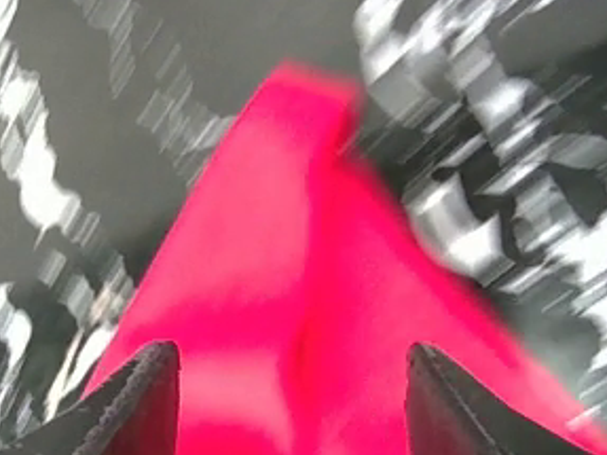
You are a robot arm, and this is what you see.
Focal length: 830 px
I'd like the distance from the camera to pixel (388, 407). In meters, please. 0.215 meters
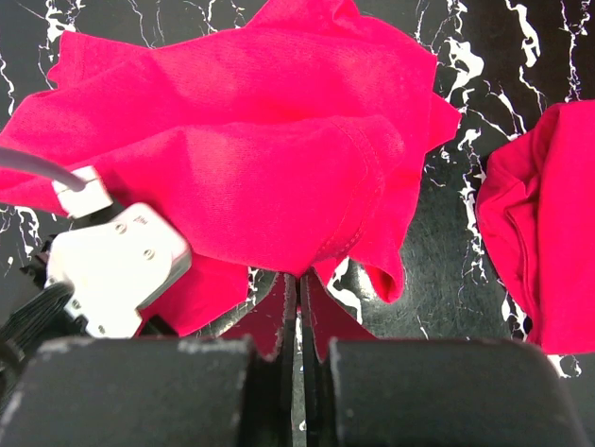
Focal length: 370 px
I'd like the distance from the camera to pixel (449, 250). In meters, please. 0.301 meters
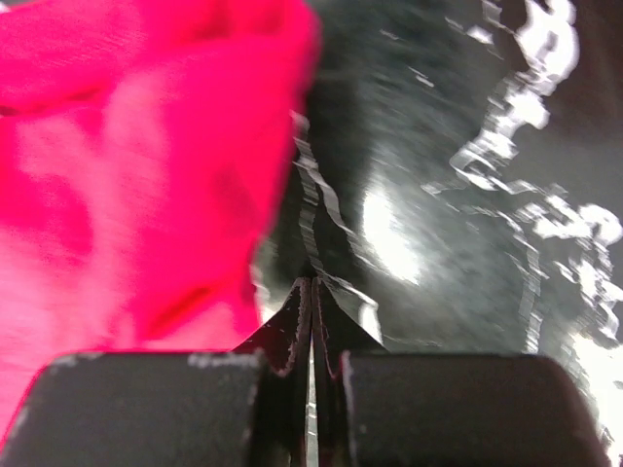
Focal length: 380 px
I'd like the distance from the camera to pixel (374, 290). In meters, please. 0.153 meters
